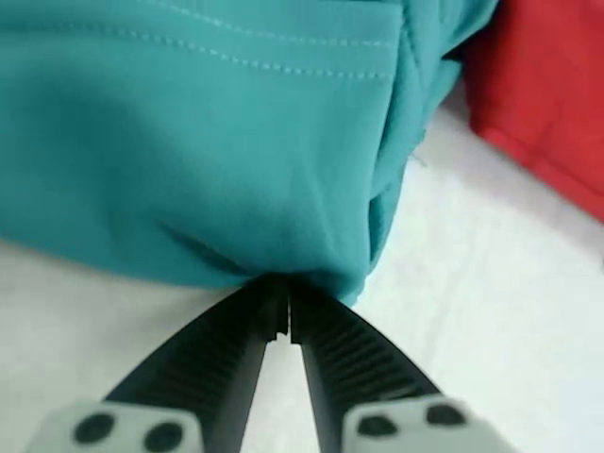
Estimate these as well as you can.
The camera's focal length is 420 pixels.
distance from camera to pixel <178, 320> (millimeters)? -> 120 mm
Looking at this photo, would you say pixel <402, 90> is nearer to the camera than pixel <445, 346>? -> yes
Need depth of pixel <57, 189> from the camera. (Unit: millimeters) -> 109 mm
Work out how far pixel <336, 343> is from the camera's viewpoint. (Unit: millimeters) -> 98 mm
Please compute the straight-line distance between pixel <343, 203> and pixel <402, 90>. (Unit: millimeters) -> 32 mm
From where this photo was taken, how far away is pixel <163, 227> (millimeters)? -> 112 mm
